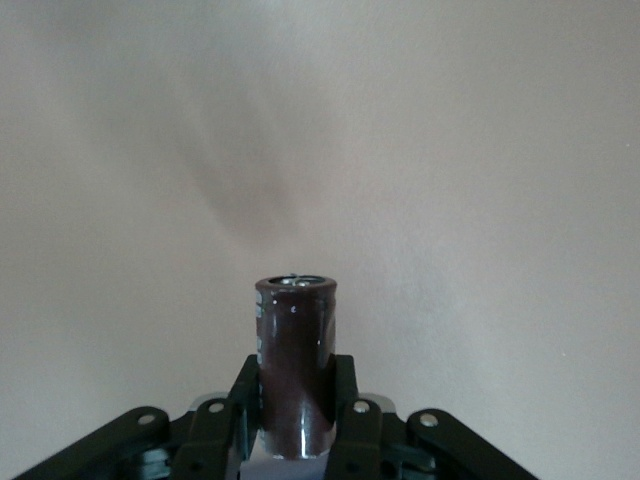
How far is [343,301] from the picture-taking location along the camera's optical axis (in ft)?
0.852

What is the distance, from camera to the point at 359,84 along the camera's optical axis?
21.7 cm

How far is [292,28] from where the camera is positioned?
208mm

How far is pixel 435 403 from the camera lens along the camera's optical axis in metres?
0.288

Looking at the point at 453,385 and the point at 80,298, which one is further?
the point at 453,385

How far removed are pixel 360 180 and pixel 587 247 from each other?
15.6cm

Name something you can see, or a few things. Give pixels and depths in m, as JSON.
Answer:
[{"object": "dark brown electrolytic capacitor", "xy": [295, 340], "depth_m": 0.125}]

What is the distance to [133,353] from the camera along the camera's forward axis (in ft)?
0.886

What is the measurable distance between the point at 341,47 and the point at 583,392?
29.6cm

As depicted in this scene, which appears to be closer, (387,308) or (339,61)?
(339,61)

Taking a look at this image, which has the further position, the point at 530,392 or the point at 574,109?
the point at 530,392

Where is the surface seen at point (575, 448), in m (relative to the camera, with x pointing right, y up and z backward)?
(0.200, -0.162, -0.304)

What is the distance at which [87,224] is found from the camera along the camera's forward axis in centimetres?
24.0

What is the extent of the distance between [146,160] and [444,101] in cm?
17.7

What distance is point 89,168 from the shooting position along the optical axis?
229mm

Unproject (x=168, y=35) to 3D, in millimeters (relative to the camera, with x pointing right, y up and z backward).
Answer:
(-84, 113, -208)

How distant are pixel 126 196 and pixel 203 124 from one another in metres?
0.066

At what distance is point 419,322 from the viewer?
0.872ft
